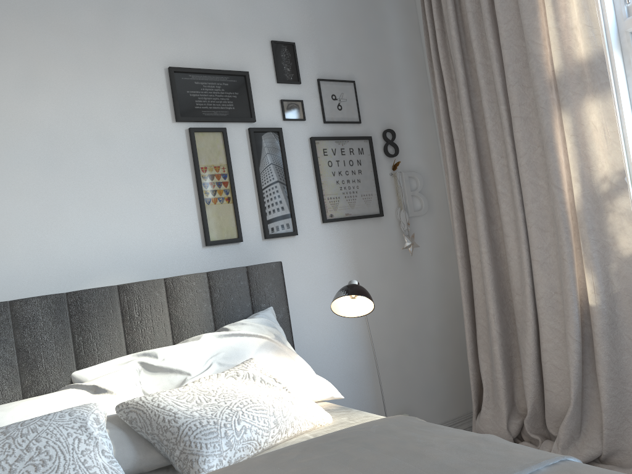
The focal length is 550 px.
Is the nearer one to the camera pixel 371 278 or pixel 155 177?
pixel 155 177

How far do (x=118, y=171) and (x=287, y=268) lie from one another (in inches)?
32.5

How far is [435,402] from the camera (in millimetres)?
2861

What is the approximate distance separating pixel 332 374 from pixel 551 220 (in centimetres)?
118

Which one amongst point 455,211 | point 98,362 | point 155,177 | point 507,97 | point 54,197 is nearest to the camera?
point 98,362

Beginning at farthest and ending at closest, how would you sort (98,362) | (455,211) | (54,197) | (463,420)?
(463,420), (455,211), (54,197), (98,362)

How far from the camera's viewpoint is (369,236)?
275cm

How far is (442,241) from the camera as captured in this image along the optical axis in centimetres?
301

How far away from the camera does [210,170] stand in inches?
91.8

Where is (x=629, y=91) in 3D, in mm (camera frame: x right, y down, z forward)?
(1284, -638, 2238)

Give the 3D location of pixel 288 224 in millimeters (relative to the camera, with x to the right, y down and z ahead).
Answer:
(-126, -101, 2501)

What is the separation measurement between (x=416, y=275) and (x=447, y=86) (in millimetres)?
964

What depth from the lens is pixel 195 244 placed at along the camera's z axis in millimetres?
2276

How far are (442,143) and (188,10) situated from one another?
1.32 m

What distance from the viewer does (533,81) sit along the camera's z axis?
220cm

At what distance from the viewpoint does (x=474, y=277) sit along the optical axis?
2.58 metres

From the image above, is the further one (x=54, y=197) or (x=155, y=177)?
(x=155, y=177)

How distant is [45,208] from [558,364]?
2.10 meters

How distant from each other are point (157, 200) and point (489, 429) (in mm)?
1776

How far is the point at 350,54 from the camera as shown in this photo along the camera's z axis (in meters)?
2.81

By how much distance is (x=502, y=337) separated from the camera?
8.03 feet

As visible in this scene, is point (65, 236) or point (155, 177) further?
point (155, 177)

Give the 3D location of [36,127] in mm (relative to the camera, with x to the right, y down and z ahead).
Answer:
(-1026, -438, 2006)
